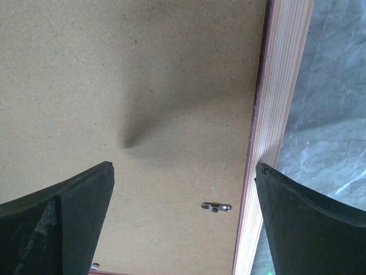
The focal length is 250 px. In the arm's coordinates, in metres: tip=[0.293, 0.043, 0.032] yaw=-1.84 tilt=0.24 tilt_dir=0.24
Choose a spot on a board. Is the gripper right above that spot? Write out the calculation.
Board: at (89, 86)
Where the gripper would land: (187, 151)
Offset right in the picture ≈ -0.056 m
Offset up in the picture ≈ 0.042 m
Picture right, in the arm's axes = (cos(yaw), sin(yaw)) = (cos(-1.84), sin(-1.84)) = (-0.266, -0.964)
Picture up, in the arm's axes = (-sin(yaw), cos(yaw)) = (0.964, -0.266)
Move = offset right · picture right + offset up · picture up = -0.056 · (-0.266, -0.964) + 0.042 · (0.964, -0.266) = (0.055, 0.043) m
Target = tip + move = (0.293, 0.043) + (0.055, 0.043) = (0.348, 0.086) m
Length of the move = √(0.055² + 0.043²) = 0.070 m
Lined up (within 0.02 m)? 0.070 ≥ 0.02, so no
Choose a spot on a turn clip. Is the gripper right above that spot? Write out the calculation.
Turn clip: at (216, 206)
Where the gripper would land: (187, 151)
Offset right in the picture ≈ 0.022 m
Offset up in the picture ≈ -0.055 m
Picture right, in the arm's axes = (cos(yaw), sin(yaw)) = (cos(-1.84), sin(-1.84)) = (-0.266, -0.964)
Picture up, in the arm's axes = (-sin(yaw), cos(yaw)) = (0.964, -0.266)
Move = offset right · picture right + offset up · picture up = 0.022 · (-0.266, -0.964) + (-0.055) · (0.964, -0.266) = (-0.059, -0.007) m
Target = tip + move = (0.293, 0.043) + (-0.059, -0.007) = (0.234, 0.036) m
Length of the move = √((-0.059)² + (-0.007)²) = 0.059 m
Lined up (within 0.02 m)? 0.059 ≥ 0.02, so no
